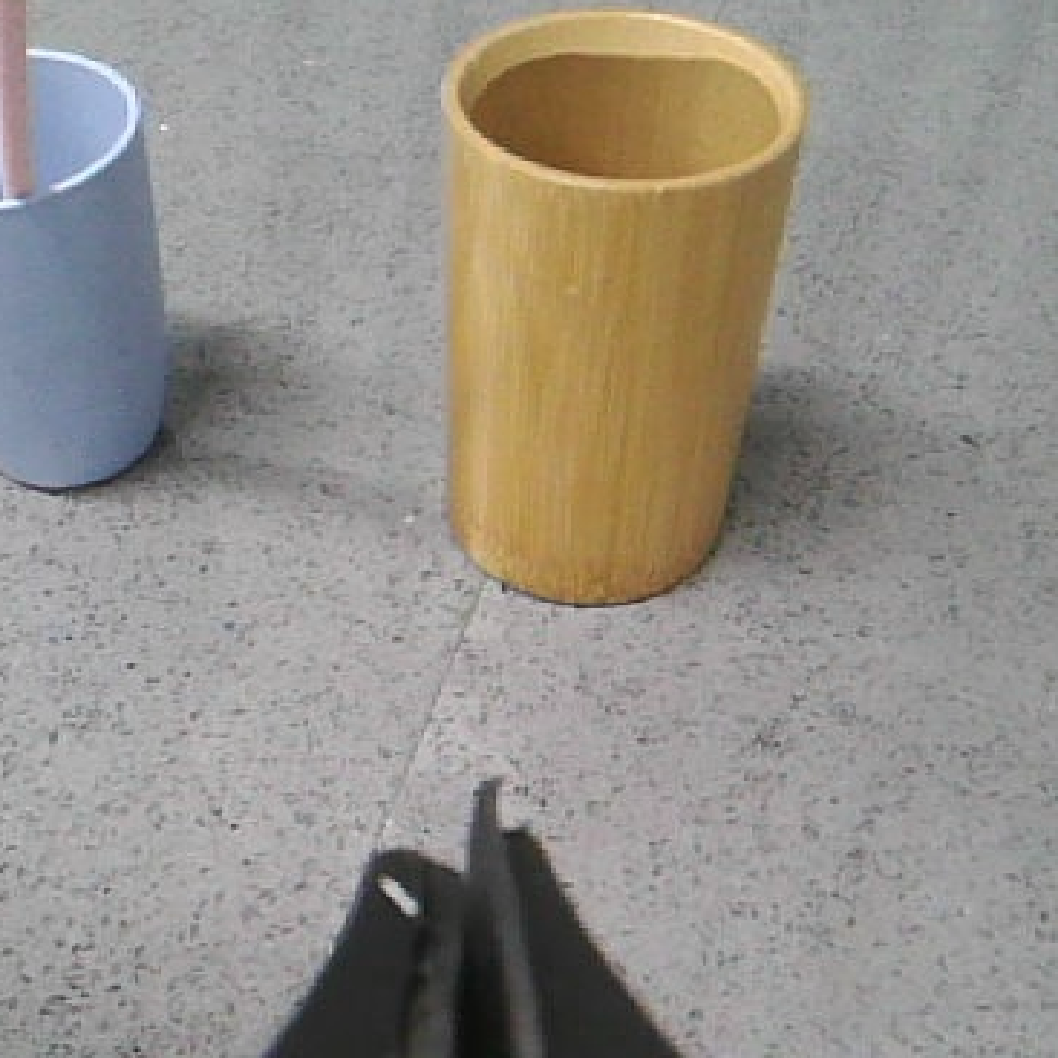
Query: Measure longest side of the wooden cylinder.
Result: 14.9cm
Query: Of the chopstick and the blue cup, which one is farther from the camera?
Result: the blue cup
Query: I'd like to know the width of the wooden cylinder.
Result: 7.7cm
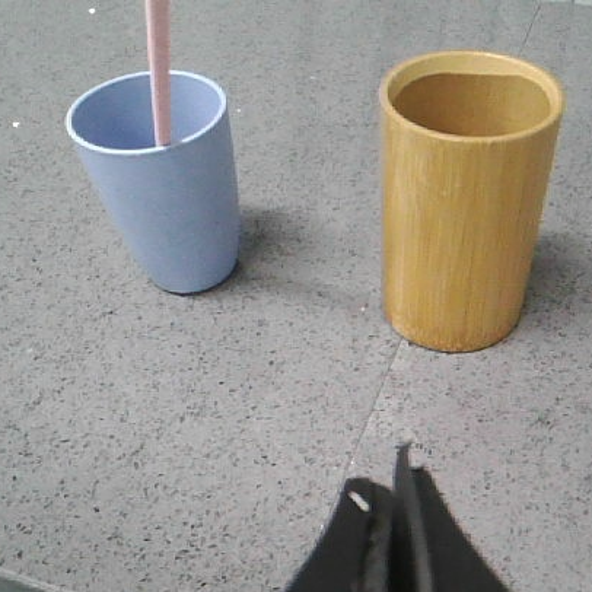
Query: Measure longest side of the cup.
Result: 11.9cm
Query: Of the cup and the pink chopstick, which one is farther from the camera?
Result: the cup
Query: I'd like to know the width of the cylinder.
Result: 7.6cm
